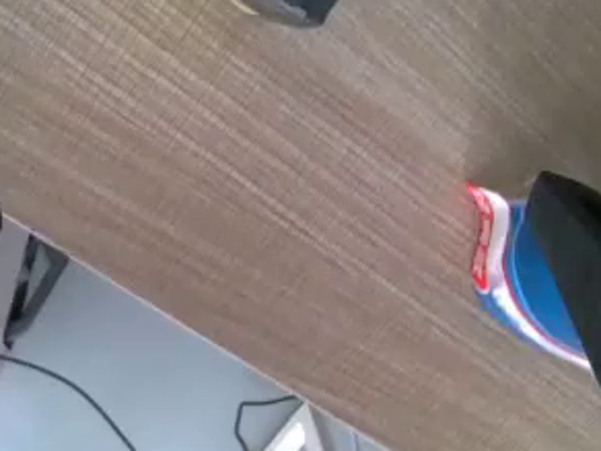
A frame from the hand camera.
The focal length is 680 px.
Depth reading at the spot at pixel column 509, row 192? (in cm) 28.2
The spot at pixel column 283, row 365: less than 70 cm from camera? Yes
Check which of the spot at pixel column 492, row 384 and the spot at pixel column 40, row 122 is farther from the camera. spot at pixel column 492, row 384
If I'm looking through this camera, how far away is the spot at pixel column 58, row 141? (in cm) 24.2
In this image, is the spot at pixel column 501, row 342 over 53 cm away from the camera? No
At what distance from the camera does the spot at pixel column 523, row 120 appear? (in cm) 27.5
